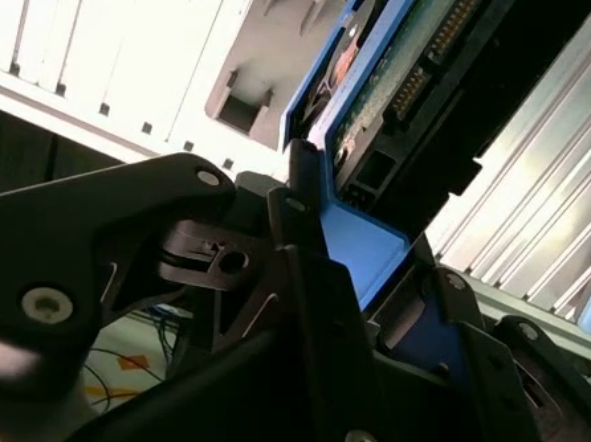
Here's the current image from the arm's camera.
Guess how far pixel (44, 320) is from the lens. Measure in centimetres. Just the number.
=> 6.8
What is the distance between the camera and pixel (300, 50), in centimetres? Just the number.
=> 43.7
Judging by depth only, is pixel (240, 80) nearer to the viewer than pixel (126, 393)?
=> yes
Please compute the straight-line distance between pixel (400, 191) and pixel (186, 54). Measure in centimetres. Just the number.
=> 36.3
What's the depth to pixel (186, 54), in centimetres? Just the number.
=> 45.2
How distant is pixel (300, 50) from pixel (126, 393), in centimetres? Just the number.
=> 145.6
Measure how far pixel (240, 80) and pixel (44, 320) are from each other. Measure in centimetres. Just the number.
=> 40.7
